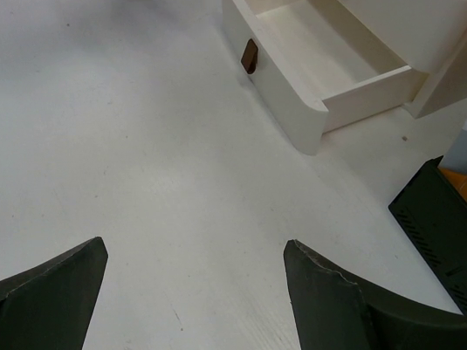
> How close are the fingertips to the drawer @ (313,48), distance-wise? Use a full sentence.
From the fingertips, the distance to the drawer @ (313,48) comes to 43.2 cm.
